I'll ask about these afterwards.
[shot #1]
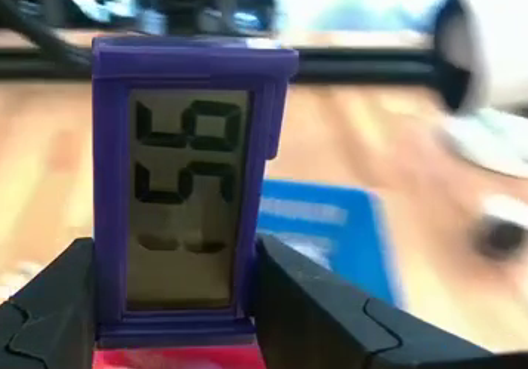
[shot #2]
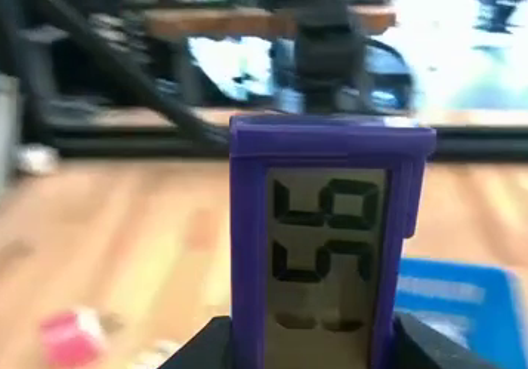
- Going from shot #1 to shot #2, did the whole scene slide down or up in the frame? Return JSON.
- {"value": "down"}
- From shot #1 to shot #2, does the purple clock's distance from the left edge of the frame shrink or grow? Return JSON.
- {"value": "grow"}
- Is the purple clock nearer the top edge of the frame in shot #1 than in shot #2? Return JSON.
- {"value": "yes"}
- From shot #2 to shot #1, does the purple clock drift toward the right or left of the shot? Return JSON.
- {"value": "left"}
